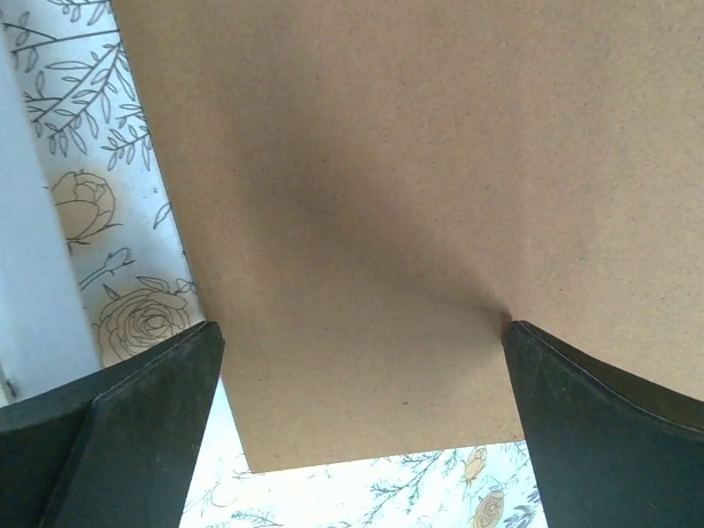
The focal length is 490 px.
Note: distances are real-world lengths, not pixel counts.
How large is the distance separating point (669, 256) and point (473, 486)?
166 millimetres

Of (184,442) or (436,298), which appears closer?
(184,442)

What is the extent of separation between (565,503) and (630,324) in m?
0.08

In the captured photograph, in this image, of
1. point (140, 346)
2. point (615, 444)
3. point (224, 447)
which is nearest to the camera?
point (615, 444)

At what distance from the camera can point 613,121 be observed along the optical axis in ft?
0.45

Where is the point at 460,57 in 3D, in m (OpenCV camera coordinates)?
(0.030, -0.057, 0.134)

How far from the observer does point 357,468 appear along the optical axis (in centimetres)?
20.6

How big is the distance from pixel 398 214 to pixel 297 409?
0.07m

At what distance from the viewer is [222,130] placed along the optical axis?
0.14m

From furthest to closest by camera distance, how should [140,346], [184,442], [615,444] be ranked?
[140,346] > [184,442] > [615,444]

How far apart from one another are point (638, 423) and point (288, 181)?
106mm

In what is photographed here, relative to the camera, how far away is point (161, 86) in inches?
5.31

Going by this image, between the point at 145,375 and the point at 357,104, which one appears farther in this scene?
the point at 357,104

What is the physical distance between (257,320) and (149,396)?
58 mm

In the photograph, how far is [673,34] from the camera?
0.432ft

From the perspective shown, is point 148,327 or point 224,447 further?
point 224,447

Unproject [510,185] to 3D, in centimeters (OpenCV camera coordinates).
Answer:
(4.7, -2.3, 14.4)

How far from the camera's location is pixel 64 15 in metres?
0.12

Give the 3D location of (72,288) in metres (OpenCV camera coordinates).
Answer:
(-0.063, 0.006, 0.113)

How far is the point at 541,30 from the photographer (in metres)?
0.13

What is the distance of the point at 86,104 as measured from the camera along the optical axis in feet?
0.42

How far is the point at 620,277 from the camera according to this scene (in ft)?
0.50

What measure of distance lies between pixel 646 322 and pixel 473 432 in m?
0.07
